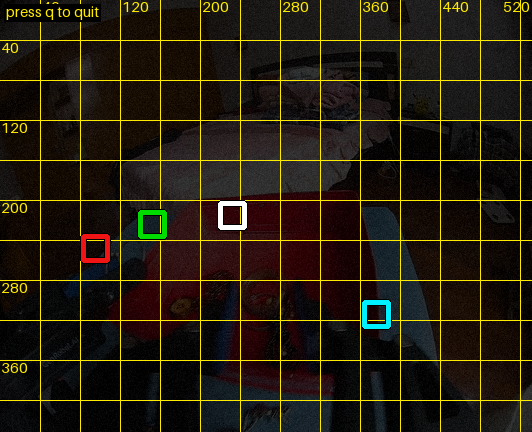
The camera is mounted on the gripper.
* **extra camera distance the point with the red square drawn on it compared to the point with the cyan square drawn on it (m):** 1.36
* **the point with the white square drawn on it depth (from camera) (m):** 0.34
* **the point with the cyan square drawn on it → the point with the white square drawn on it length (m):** 0.25
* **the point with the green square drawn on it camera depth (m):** 0.45
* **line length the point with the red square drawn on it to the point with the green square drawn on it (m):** 1.62
